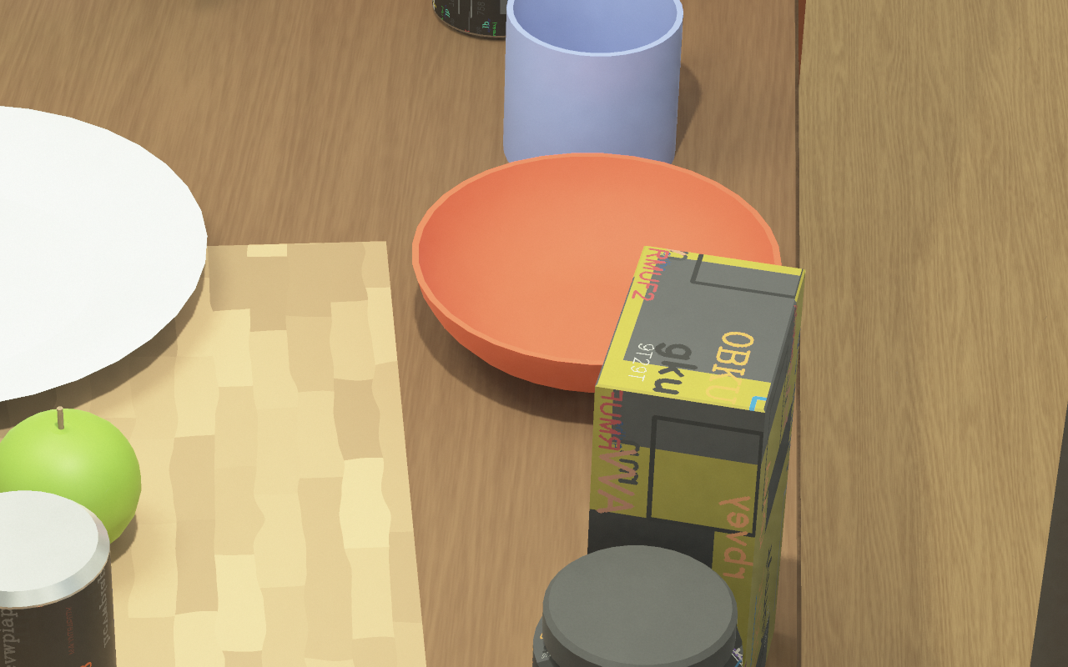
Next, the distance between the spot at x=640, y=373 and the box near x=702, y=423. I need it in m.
0.03
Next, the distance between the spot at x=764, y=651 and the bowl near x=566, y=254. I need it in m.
0.29
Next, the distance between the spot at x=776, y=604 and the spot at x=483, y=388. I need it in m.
0.20
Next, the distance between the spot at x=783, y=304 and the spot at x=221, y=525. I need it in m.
0.30
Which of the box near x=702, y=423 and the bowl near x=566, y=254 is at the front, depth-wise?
box
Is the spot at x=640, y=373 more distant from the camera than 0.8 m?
Yes
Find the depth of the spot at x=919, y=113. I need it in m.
3.01
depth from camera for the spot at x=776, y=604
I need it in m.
1.47
